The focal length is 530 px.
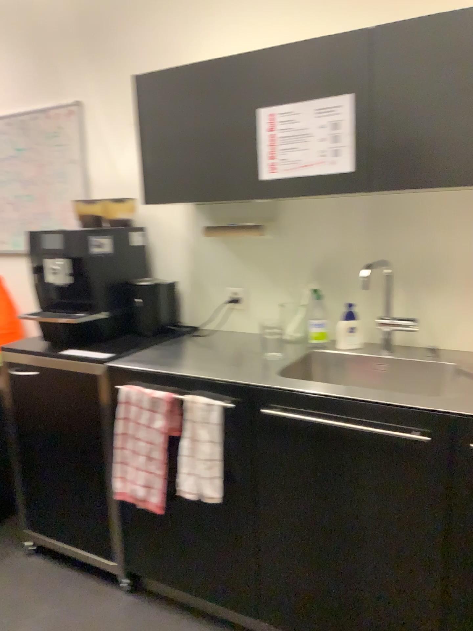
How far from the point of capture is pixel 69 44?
7.99 feet

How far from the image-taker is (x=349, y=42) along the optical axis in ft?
4.93

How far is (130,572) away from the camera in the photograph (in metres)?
1.98

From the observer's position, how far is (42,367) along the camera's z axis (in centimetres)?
195

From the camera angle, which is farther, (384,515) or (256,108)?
(256,108)

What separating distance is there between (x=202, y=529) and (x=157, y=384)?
50 cm

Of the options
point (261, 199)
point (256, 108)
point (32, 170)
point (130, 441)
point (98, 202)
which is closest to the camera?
point (256, 108)

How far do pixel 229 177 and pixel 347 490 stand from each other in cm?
104

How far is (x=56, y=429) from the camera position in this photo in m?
2.02

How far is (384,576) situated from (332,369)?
652 mm

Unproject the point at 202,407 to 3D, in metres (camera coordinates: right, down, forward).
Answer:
(-0.10, 0.29, 1.58)

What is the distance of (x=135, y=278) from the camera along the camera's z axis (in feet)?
7.03

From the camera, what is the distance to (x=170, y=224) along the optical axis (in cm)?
229

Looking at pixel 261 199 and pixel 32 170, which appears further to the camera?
pixel 32 170

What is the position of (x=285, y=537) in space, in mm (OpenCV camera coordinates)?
(150, 683, 1577)

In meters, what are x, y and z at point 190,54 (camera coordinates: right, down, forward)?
(-0.18, -1.01, 2.10)

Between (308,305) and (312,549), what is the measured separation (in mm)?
892

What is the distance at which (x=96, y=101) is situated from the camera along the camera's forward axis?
2.40 m

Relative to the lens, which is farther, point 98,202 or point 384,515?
point 98,202

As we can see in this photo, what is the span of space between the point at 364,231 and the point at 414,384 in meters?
0.62

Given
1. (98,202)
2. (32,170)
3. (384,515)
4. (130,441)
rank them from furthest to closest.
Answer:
(32,170) → (98,202) → (130,441) → (384,515)

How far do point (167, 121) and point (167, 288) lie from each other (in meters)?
0.67

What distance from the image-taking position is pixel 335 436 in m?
1.44
